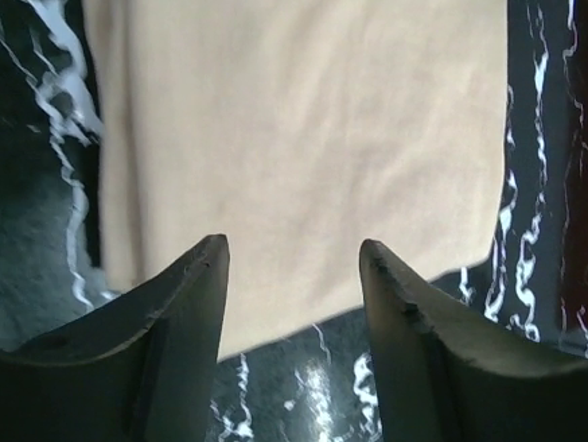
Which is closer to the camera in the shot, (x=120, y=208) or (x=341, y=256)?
(x=120, y=208)

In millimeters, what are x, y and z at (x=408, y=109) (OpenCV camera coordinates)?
(62, -60, 279)

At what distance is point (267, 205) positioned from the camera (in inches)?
9.75

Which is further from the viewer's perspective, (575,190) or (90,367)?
(575,190)

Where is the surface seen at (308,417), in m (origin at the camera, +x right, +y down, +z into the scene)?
(0.009, 0.121, 0.334)

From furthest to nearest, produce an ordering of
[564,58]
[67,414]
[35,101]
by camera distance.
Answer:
[564,58], [35,101], [67,414]

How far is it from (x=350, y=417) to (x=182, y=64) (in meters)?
0.26

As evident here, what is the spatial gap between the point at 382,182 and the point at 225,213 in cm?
9.4

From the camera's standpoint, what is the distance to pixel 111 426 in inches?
2.55

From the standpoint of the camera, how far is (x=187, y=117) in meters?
0.22

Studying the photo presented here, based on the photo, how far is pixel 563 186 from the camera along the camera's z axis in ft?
1.41

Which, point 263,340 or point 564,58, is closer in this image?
point 263,340

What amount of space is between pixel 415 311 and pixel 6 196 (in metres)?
0.18

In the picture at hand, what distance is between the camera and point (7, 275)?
8.53 inches

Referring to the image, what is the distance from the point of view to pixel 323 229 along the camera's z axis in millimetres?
272

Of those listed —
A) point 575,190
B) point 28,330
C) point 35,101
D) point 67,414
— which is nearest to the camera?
point 67,414

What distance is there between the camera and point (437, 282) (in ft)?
1.21

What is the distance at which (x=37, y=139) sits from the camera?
0.21 m

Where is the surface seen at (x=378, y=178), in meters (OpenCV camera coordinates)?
(0.046, -0.023, 0.282)

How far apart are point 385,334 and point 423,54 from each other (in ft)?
0.66

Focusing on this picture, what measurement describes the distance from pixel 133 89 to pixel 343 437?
0.26m

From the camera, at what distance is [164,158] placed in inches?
8.65

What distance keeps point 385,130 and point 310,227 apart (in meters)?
0.07
